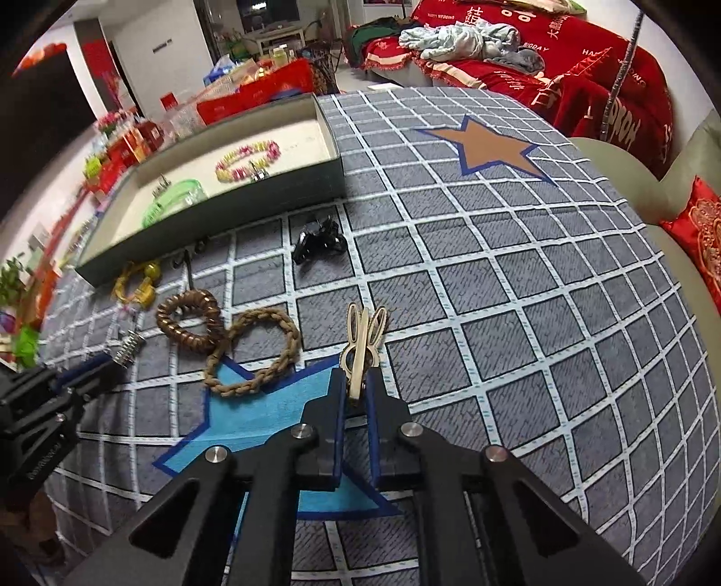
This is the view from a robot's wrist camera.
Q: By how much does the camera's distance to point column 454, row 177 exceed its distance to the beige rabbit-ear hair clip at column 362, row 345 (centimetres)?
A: About 6.9 cm
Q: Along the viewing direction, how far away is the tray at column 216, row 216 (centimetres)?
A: About 19.0 cm
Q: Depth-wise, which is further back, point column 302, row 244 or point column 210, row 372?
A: Point column 302, row 244
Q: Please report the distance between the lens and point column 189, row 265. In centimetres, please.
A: About 19.1 cm
